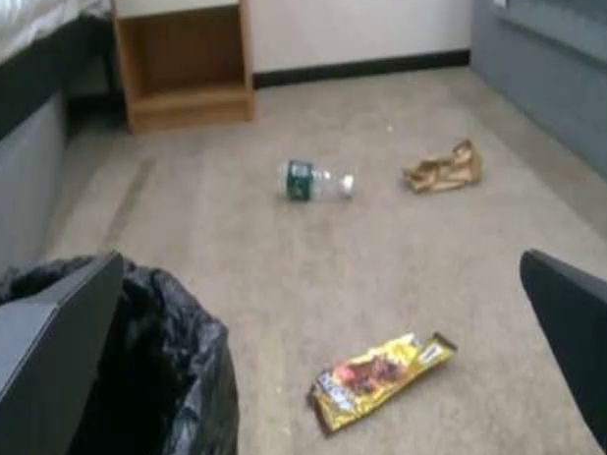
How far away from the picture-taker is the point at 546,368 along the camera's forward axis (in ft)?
2.186

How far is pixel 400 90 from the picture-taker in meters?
1.706

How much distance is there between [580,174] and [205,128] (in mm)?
1049

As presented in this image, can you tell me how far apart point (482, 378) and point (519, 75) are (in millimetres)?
997

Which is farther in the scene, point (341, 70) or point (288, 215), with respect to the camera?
point (341, 70)

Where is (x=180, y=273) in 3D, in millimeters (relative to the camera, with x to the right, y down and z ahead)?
(-235, 66, 906)

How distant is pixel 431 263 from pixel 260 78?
1.154 metres

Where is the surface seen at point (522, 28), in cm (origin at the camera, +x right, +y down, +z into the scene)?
(60.2, -41.2, 138.5)

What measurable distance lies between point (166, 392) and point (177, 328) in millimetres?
52

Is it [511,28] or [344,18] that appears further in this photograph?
[344,18]

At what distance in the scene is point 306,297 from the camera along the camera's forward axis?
82.5 centimetres

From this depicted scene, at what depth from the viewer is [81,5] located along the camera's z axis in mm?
1230

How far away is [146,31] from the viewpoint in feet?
5.676

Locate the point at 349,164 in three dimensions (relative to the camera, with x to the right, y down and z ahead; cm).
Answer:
(11.5, -11.9, 125.3)

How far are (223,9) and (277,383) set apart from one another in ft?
4.307

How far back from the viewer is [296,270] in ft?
2.930

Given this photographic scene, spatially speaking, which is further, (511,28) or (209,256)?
(511,28)

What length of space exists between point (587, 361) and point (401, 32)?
1.848m

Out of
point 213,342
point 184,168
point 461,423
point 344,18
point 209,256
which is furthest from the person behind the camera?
point 344,18

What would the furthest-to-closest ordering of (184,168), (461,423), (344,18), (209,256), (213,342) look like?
(344,18) > (184,168) > (209,256) > (461,423) > (213,342)

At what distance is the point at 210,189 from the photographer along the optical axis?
3.914ft

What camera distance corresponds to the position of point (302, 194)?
1.095 meters

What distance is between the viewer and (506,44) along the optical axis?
1496mm
